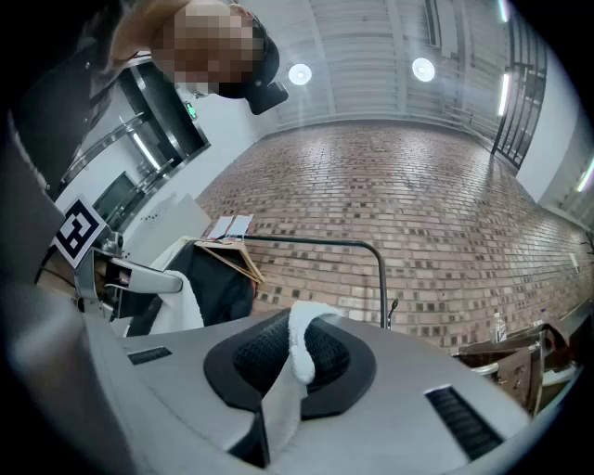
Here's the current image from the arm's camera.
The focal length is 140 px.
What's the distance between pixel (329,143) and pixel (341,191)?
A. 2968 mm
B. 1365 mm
B
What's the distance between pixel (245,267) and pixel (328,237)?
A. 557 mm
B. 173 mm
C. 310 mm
A
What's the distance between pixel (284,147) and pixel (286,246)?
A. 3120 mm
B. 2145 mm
B
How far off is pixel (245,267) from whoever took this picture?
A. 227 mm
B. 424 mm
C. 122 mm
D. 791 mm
D
